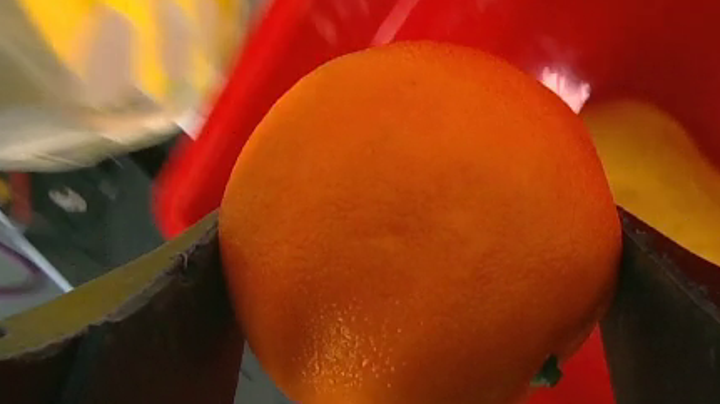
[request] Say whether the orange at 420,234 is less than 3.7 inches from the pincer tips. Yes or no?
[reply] yes
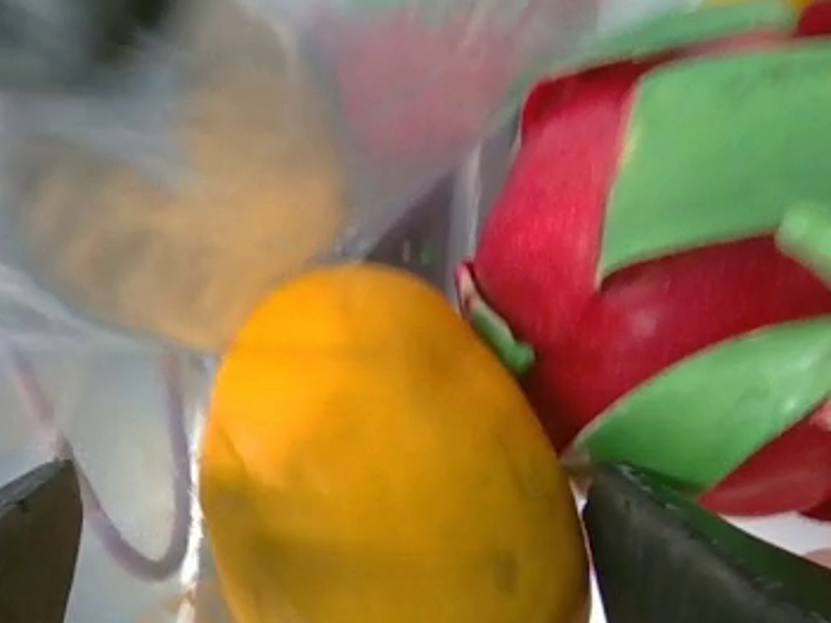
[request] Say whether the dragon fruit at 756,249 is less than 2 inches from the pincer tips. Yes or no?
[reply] no
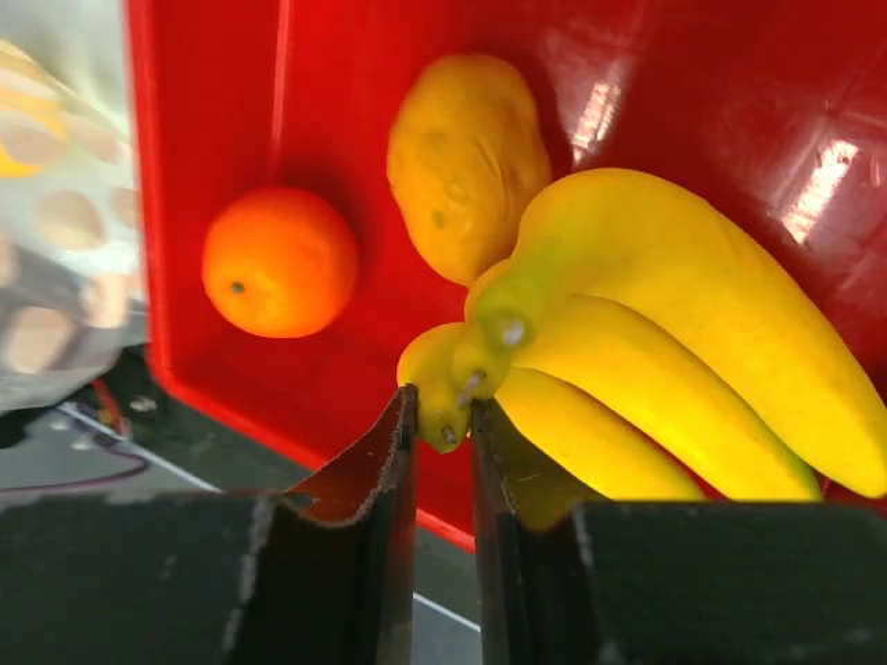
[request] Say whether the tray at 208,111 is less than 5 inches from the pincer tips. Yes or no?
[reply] no
